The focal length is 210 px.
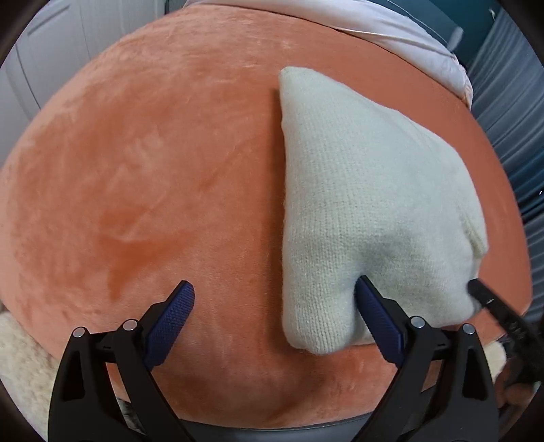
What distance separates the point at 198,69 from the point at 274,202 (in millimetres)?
248

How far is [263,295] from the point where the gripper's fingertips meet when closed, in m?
0.031

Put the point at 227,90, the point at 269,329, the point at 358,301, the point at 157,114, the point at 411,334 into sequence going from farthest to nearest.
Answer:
the point at 227,90 → the point at 157,114 → the point at 269,329 → the point at 358,301 → the point at 411,334

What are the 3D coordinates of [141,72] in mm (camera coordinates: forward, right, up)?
(218, -208, 235)

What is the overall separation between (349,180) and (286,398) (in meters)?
0.170

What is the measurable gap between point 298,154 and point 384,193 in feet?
0.222

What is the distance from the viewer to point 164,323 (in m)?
0.080

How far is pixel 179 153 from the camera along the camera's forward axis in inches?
7.04

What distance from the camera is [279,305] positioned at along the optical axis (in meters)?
0.150

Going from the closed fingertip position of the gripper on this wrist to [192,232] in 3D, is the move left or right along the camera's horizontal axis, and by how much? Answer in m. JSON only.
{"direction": "left", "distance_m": 0.063}

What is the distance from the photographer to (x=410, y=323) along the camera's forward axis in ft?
0.218

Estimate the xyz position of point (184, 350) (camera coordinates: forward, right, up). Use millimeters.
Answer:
(121, -65, -94)

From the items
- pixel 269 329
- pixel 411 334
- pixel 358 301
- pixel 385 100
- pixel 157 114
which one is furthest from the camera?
pixel 385 100

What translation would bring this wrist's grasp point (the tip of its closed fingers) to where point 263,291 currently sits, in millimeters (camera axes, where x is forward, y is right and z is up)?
(21, -7, -19)

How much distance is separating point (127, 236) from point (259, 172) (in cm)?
13.1

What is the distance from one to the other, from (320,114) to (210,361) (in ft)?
0.682

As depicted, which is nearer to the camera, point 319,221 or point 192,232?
point 319,221

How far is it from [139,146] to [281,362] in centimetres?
23.8

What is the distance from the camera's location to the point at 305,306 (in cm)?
11.0

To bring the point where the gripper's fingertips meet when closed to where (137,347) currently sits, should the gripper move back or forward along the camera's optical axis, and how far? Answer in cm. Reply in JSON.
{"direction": "back", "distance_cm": 7.4}

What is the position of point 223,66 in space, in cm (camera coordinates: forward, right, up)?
(25.4, -7.7, 24.1)

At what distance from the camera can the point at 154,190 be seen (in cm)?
16.0

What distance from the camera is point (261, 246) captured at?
0.165 metres

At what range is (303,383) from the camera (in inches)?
5.06

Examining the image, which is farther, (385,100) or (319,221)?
(385,100)

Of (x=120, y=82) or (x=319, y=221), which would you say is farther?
(x=120, y=82)

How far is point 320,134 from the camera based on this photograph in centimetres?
14.1
